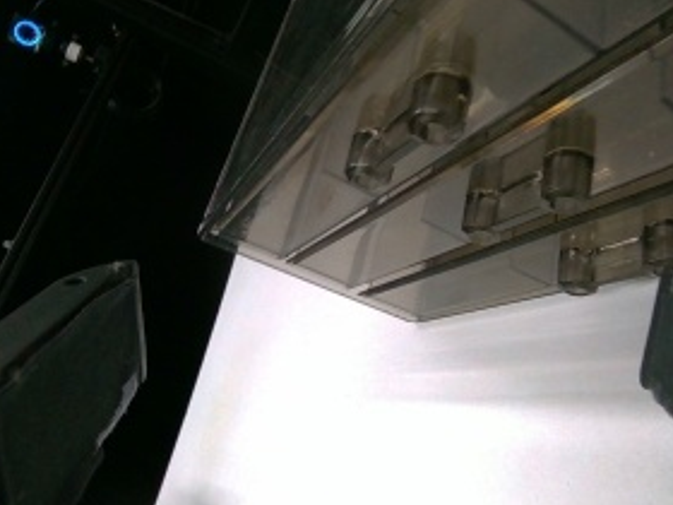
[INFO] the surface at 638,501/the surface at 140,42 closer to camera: The surface at 638,501
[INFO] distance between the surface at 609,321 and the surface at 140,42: 1.507 m
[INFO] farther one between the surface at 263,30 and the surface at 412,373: The surface at 263,30
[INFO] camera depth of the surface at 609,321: 0.148 m
